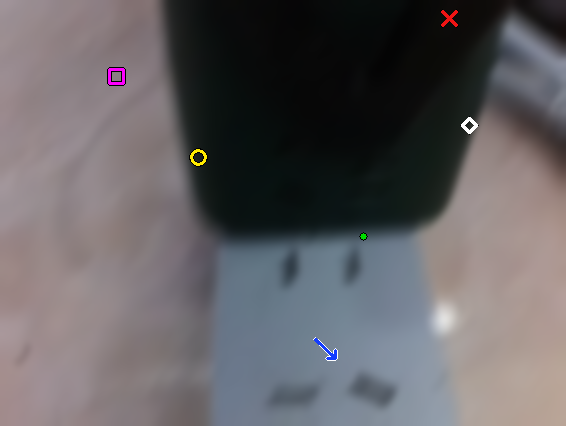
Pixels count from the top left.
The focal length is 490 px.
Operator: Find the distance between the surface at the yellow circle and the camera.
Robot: 9.0 cm
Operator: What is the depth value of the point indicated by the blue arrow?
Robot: 8.7 cm
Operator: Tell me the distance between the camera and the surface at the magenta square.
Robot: 22.8 cm
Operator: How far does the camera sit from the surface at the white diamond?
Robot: 8.6 cm
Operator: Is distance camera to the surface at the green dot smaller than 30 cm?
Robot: Yes
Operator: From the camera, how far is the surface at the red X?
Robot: 6.1 cm
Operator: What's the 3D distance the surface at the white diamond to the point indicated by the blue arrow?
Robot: 5.0 cm
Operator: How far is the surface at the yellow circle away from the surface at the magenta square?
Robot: 16.4 cm
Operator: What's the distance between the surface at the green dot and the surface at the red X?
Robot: 5.5 cm
